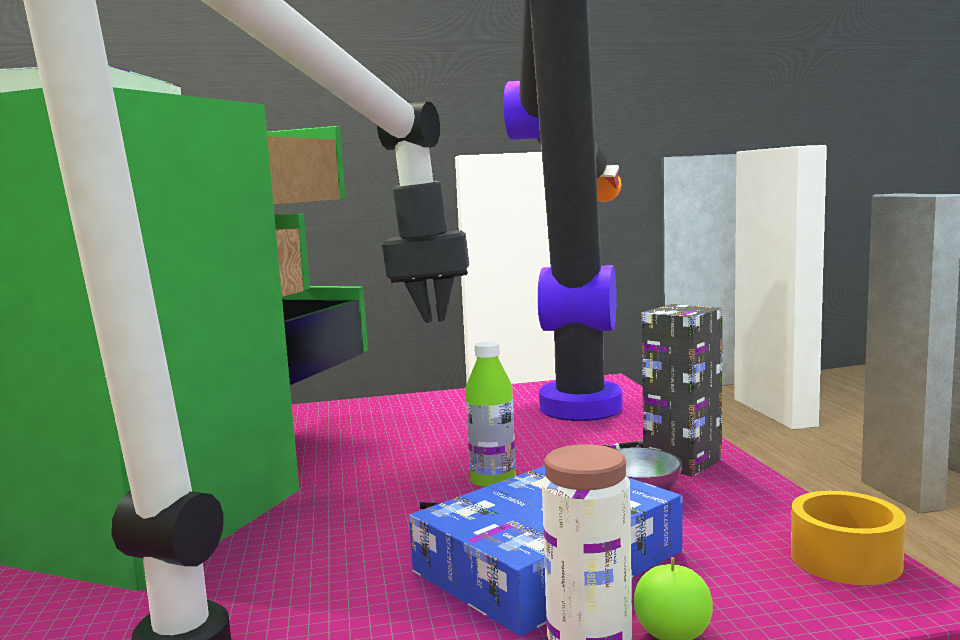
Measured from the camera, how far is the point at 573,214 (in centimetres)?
112.8

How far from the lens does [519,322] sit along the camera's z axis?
2369 millimetres

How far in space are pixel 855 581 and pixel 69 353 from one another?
2.380 ft

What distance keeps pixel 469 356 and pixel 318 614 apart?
1682mm

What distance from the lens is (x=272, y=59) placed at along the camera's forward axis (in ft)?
9.762

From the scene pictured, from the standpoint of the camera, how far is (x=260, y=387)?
0.896 meters

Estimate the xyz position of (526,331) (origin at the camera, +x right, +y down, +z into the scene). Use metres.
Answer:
(0.139, 0.034, 2.378)

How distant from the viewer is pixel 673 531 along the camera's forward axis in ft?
2.474

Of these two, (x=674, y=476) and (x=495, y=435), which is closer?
(x=674, y=476)

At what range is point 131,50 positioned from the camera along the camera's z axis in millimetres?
2840

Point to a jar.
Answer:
[587,544]

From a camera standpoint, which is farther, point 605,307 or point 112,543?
point 605,307

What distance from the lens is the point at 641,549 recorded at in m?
0.725

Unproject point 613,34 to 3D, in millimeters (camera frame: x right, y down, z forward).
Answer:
(559, -1196, 3330)

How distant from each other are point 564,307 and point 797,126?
293.1 centimetres

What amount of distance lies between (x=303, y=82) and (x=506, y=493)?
2.577 m

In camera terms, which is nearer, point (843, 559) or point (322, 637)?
point (322, 637)

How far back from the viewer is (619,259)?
349.6 centimetres
